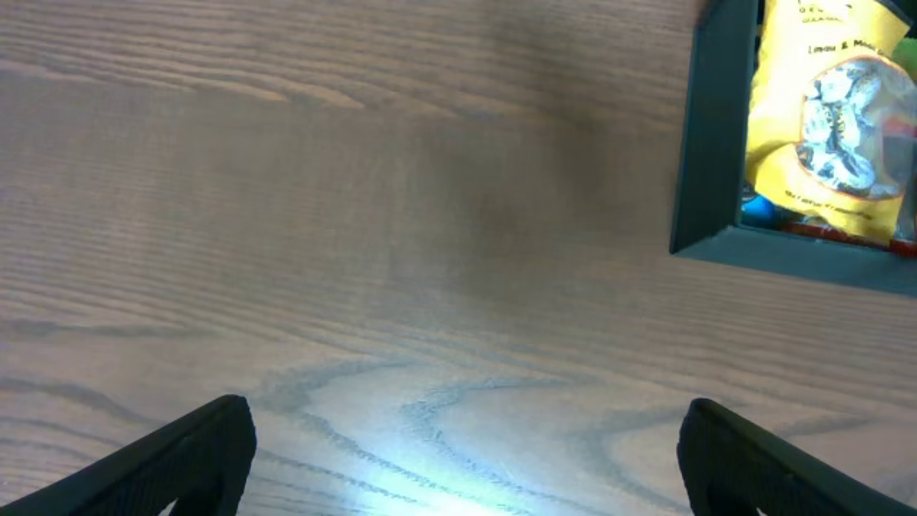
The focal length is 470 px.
What's the left-right and up-down distance between where the gripper is pointing and the yellow candy packet, in mm? 209 right, 45 up
Could you estimate how far the yellow candy packet is from the camera, in mm? 262
